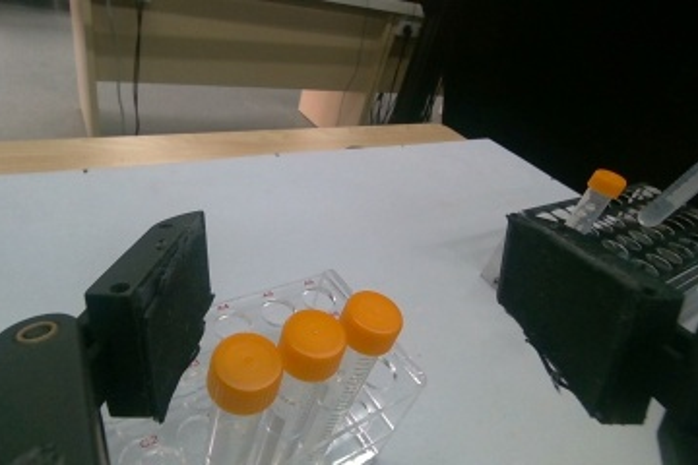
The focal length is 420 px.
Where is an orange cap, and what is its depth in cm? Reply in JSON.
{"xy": [245, 372], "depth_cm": 11.5}
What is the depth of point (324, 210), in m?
0.418
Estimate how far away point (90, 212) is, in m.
0.338
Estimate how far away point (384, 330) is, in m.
0.140
